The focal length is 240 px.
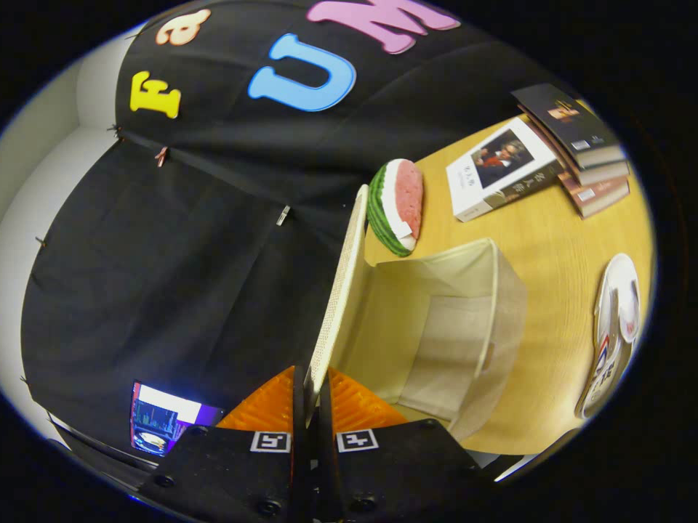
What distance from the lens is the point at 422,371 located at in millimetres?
378

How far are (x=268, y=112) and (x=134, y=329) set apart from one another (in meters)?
1.060

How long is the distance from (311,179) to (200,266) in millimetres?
614

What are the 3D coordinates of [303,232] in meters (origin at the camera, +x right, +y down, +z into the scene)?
(-0.203, -0.154, 1.059)

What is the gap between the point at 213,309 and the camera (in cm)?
80.7

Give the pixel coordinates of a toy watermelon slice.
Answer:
(399, 203)

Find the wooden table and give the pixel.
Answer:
[552,232]

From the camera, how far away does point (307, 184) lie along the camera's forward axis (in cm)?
95.5

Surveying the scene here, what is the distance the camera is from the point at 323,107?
610 millimetres

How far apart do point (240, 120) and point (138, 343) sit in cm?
106.8

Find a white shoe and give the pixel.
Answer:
(616, 319)

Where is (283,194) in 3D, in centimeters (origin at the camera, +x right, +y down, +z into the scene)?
(-28.9, -35.3, 101.3)

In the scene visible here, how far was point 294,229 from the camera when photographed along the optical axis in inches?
41.12

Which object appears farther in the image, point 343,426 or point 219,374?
point 219,374

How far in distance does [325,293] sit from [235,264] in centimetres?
40.5

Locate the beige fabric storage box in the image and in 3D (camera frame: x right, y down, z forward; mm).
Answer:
(494, 319), at (140, 60, 190)

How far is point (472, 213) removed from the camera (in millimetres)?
430

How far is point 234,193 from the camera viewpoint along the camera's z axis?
0.938 metres

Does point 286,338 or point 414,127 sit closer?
point 414,127

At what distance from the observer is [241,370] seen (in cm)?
78.8

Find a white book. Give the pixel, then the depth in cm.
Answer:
(501,178), 34.6 cm

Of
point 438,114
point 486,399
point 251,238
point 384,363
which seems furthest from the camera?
point 251,238

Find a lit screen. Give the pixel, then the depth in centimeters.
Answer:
[163, 421], 39.2 centimeters
